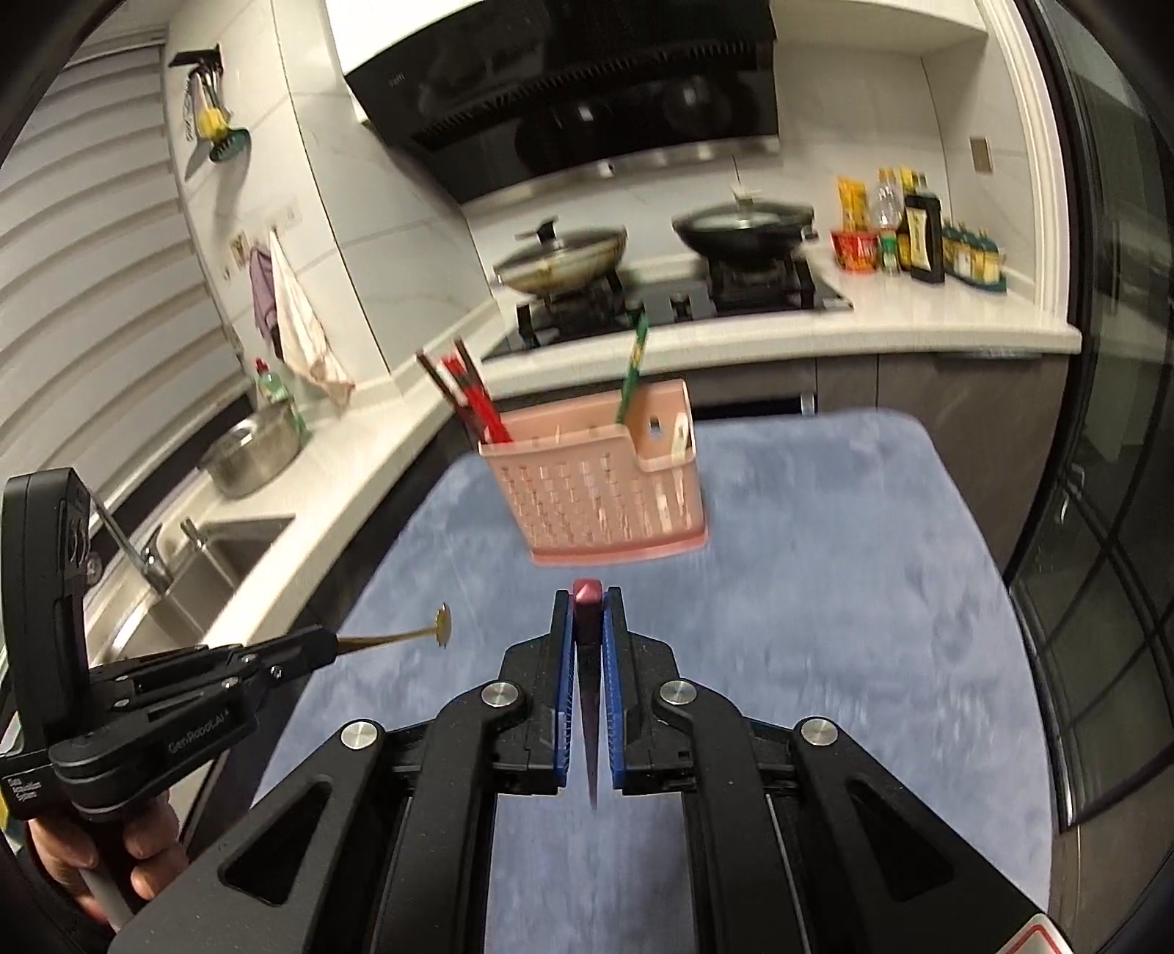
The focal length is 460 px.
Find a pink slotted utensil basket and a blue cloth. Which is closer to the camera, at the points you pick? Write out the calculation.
Pink slotted utensil basket: pixel (593, 488), depth ≈ 39.8 cm
Blue cloth: pixel (845, 591), depth ≈ 34.0 cm
Depths: 34.0 < 39.8
Closer to the camera: blue cloth
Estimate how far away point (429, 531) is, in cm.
57.4
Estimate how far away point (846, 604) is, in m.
0.330
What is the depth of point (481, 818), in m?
0.053
